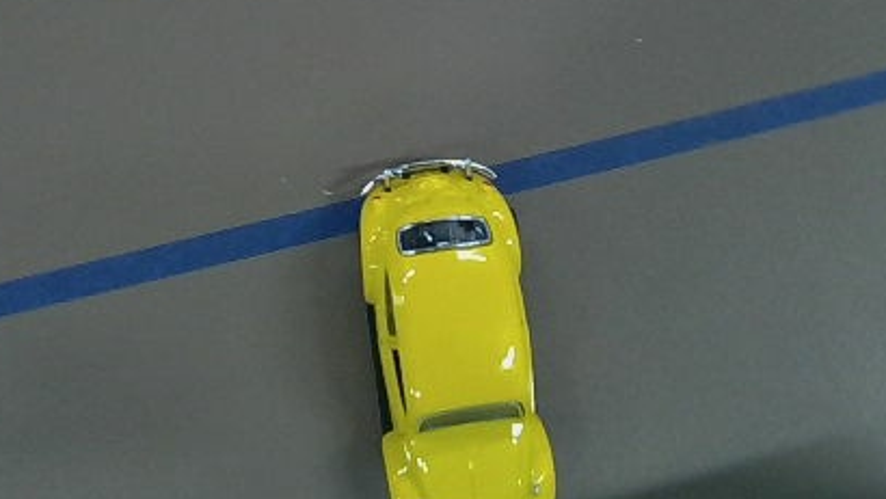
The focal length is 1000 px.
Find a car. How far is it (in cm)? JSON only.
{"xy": [467, 446], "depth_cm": 27.0}
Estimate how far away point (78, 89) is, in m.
0.29
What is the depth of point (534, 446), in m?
0.27
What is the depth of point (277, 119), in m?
0.30
